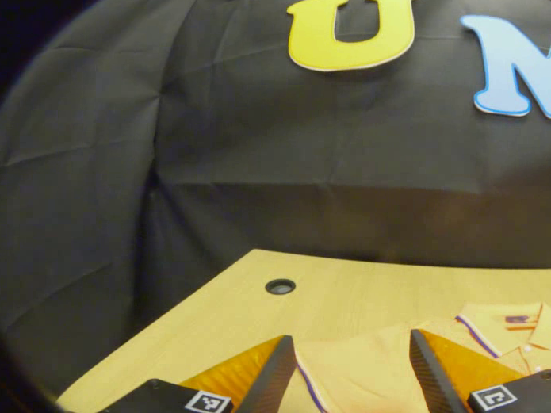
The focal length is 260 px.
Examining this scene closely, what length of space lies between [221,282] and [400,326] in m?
0.335

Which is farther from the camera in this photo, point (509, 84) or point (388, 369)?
point (509, 84)

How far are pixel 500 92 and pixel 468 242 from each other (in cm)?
37.3

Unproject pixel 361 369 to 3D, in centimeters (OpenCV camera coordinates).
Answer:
(8.3, 20.9, 21.8)

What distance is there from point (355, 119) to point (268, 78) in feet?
0.819

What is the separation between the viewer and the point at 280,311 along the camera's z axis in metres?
0.362

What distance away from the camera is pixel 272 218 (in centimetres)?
59.9

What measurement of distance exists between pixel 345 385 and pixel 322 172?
0.437 metres

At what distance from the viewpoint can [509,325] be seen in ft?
0.645

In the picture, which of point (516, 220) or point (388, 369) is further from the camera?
point (516, 220)

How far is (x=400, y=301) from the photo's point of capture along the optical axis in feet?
1.107

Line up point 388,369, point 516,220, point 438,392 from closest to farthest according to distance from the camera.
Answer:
point 438,392 < point 388,369 < point 516,220

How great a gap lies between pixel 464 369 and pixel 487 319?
0.929 feet

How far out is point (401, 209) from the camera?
455 millimetres

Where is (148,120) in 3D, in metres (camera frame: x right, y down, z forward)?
(-0.460, -0.332, 0.752)

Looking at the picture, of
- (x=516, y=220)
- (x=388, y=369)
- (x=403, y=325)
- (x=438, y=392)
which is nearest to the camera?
(x=438, y=392)

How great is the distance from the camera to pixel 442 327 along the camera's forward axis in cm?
24.5

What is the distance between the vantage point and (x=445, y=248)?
1.394 feet

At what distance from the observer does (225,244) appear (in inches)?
26.96

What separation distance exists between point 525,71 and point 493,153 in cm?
25.3

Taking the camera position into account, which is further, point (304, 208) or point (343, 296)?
point (304, 208)

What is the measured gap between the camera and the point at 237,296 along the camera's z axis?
1.362 ft

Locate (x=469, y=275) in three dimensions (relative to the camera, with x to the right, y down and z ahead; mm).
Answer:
(364, 151, 363)
